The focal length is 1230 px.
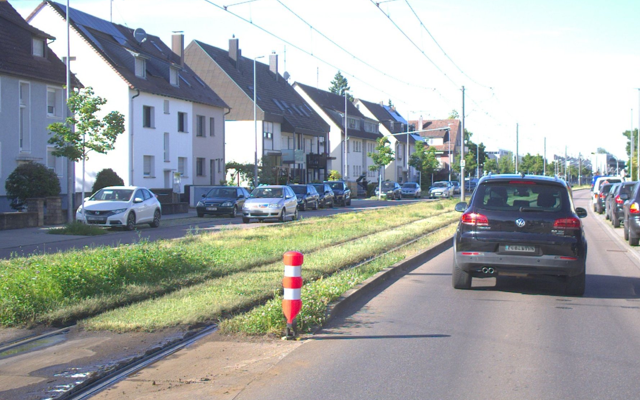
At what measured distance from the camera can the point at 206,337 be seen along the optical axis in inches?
469

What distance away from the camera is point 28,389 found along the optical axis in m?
8.87

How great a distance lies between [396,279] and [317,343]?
7.34 m

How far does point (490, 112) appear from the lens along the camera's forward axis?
75456 mm

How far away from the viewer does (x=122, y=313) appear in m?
13.3

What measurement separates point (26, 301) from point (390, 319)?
3.93 metres

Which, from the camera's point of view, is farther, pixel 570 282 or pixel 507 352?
pixel 570 282

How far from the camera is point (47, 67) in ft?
187

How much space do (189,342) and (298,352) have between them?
1122 millimetres

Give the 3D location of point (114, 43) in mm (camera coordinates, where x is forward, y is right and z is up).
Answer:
(70951, -11850, 8969)

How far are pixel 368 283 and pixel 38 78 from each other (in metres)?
40.9

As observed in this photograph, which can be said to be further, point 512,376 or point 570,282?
point 570,282

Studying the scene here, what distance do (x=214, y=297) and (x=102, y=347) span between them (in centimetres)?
404

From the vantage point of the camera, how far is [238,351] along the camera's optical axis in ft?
36.1

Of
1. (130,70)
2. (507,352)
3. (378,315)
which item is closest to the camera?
(507,352)

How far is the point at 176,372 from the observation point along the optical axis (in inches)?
383

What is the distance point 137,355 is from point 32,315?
232 centimetres

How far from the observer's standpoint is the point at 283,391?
8941mm

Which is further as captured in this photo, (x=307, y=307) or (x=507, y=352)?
(x=307, y=307)

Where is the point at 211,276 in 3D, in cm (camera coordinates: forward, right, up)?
(1795, -157, -111)

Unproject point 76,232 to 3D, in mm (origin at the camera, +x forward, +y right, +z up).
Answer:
(37454, -7383, -971)

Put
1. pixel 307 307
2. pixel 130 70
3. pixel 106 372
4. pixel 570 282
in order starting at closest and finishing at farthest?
pixel 106 372, pixel 307 307, pixel 570 282, pixel 130 70

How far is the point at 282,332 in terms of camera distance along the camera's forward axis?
11.8 m
